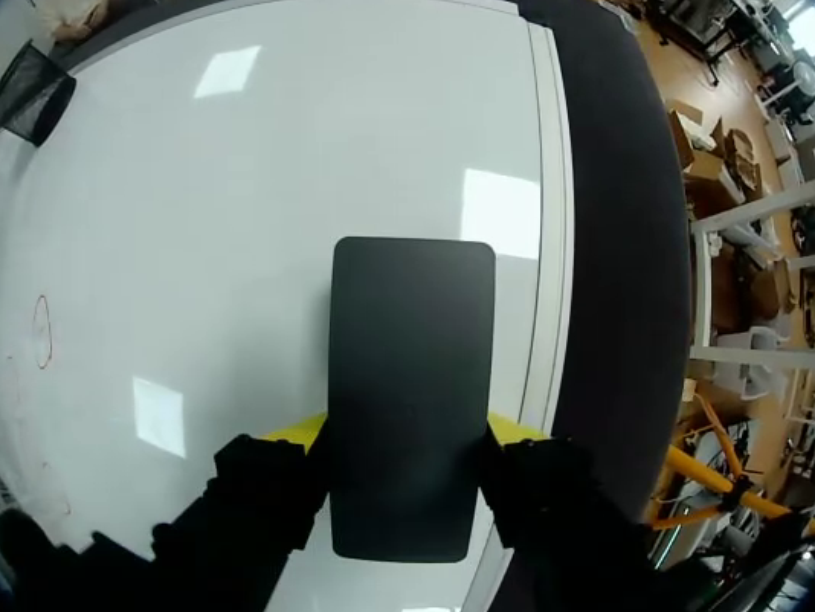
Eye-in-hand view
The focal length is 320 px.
the depth at the eraser (inches)? Return JSON.
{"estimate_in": 3.5}
Check whether the eraser measures more than 3 inches from side to side. Return JSON.
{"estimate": false}
